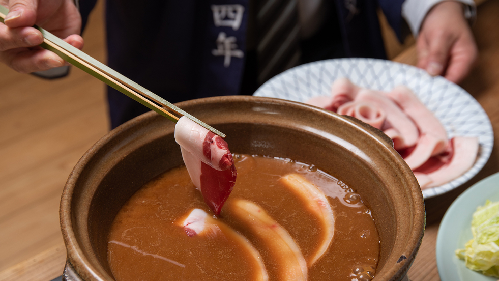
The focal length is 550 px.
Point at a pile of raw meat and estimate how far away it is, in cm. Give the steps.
Pixel: (406, 130)
Edges: (332, 84), (468, 168)
Apparent size = sqrt((468 - 332)**2 + (168 - 84)**2) = 160 px
True size ~ 15.6 cm
Depth = focal length * true size / apparent size = 550 * 15.6 / 160 = 53.6 cm
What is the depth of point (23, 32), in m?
0.403
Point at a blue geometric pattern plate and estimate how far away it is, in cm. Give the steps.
Pixel: (385, 80)
Edges: (271, 78), (491, 129)
Apparent size = sqrt((491 - 271)**2 + (129 - 78)**2) = 226 px
True size ~ 24.3 cm
Depth = focal length * true size / apparent size = 550 * 24.3 / 226 = 59.1 cm
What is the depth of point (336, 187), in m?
0.422
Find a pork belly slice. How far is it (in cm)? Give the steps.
Pixel: (206, 162)
Edges: (184, 116), (225, 201)
Apparent size = sqrt((225 - 184)**2 + (201 - 116)**2) = 94 px
True size ~ 6.7 cm
Depth = focal length * true size / apparent size = 550 * 6.7 / 94 = 39.2 cm
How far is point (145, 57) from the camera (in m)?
0.665
